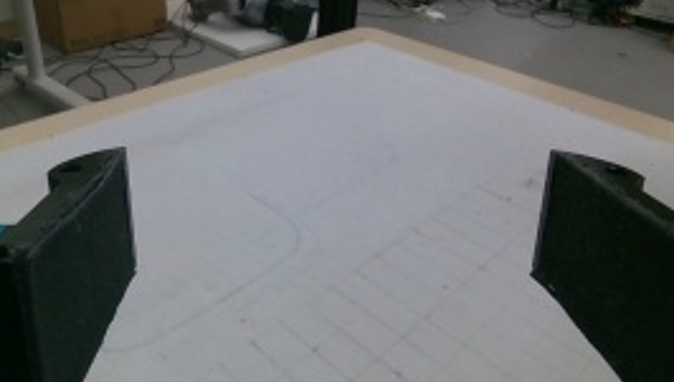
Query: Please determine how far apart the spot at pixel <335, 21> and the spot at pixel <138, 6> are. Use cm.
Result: 130.4 cm
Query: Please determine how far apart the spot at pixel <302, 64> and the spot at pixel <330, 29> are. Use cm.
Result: 96.3 cm
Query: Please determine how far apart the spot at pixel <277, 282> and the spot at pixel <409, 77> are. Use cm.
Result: 34.3 cm
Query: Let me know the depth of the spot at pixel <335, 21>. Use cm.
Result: 148.9 cm
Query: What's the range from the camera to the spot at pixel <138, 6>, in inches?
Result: 93.0 in
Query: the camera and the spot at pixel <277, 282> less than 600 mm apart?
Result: yes
